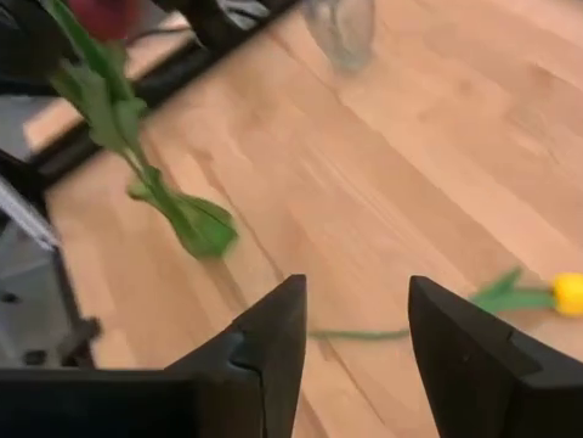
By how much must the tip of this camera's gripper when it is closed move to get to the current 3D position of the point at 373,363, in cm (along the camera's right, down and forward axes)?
(5.6, 11.4, 24.8)

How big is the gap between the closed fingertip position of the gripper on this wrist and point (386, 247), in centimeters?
30.3

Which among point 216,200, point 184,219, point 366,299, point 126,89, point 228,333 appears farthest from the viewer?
point 216,200

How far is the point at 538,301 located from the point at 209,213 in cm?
33.9

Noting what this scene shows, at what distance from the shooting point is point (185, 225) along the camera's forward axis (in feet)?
1.40

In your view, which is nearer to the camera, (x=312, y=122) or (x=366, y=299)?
(x=366, y=299)

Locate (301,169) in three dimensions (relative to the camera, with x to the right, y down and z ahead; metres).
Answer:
(0.013, -0.060, 0.481)

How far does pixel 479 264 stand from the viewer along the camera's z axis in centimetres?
35.9

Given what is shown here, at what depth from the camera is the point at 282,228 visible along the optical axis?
0.45m

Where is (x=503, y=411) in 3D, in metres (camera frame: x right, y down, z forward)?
(0.033, 0.030, 0.058)

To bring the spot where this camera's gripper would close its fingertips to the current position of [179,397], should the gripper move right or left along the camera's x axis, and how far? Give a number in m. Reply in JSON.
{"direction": "left", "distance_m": 0.029}

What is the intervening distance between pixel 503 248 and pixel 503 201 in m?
0.05

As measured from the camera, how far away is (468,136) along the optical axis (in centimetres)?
42.2

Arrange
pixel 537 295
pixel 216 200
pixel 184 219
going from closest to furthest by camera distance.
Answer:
1. pixel 537 295
2. pixel 184 219
3. pixel 216 200

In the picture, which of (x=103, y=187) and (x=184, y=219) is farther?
(x=103, y=187)

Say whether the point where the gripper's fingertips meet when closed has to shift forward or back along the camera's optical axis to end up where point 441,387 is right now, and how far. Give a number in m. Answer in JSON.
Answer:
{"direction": "back", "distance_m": 0.028}

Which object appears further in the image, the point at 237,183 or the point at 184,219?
the point at 237,183

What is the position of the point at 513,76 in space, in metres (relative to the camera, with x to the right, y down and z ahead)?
(0.258, -0.167, 0.435)

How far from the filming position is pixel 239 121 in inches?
21.89

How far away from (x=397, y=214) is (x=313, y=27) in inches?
9.92

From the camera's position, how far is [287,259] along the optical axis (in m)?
0.43

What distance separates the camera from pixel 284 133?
1.696 ft

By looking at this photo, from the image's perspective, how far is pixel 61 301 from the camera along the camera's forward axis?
52.2 centimetres

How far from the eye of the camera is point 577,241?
0.34 meters

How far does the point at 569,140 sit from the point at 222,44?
1.636 feet

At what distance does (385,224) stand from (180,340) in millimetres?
256

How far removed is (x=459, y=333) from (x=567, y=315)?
0.33 metres
